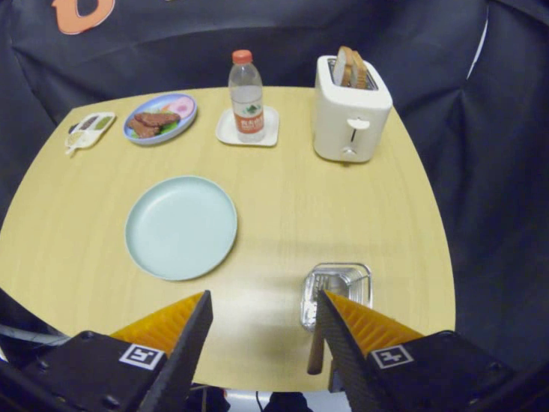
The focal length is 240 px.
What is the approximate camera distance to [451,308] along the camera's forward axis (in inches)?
11.79

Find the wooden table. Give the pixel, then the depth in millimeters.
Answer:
[82, 232], 391 millimeters

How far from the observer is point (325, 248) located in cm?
38.5

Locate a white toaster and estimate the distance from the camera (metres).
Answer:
(351, 114), 0.347 metres

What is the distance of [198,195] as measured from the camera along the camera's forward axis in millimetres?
433

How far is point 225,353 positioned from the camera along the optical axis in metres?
0.289

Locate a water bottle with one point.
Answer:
(246,97)

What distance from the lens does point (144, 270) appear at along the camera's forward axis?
1.098 feet

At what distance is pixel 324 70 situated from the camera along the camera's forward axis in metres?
0.384

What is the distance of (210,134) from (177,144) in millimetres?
83

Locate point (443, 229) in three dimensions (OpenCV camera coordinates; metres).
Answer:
(0.332, 0.059, 0.388)

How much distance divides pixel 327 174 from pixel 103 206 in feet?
1.582

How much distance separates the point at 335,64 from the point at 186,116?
388 millimetres

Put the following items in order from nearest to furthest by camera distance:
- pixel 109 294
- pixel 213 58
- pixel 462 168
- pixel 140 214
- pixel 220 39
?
pixel 109 294
pixel 140 214
pixel 220 39
pixel 213 58
pixel 462 168

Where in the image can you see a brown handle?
(315,353)

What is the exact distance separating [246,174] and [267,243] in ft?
0.551

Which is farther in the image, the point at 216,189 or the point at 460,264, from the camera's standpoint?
the point at 460,264

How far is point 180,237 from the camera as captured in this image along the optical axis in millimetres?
392

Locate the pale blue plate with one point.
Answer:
(181, 227)

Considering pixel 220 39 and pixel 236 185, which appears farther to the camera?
pixel 220 39

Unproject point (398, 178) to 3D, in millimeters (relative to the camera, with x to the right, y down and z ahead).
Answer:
(258, -62, 453)

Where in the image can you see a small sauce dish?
(89, 129)

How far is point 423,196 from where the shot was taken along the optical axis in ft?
1.409
